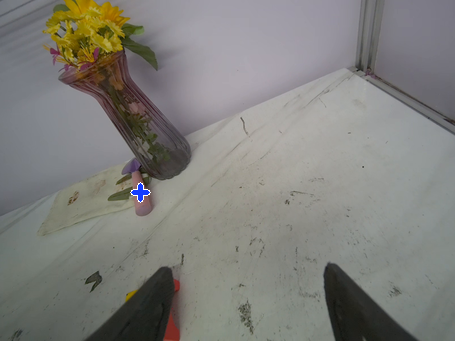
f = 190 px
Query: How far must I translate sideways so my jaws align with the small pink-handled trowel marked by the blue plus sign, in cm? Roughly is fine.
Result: Left by 20cm
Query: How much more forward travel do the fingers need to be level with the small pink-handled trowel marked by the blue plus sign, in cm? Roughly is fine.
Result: 24cm
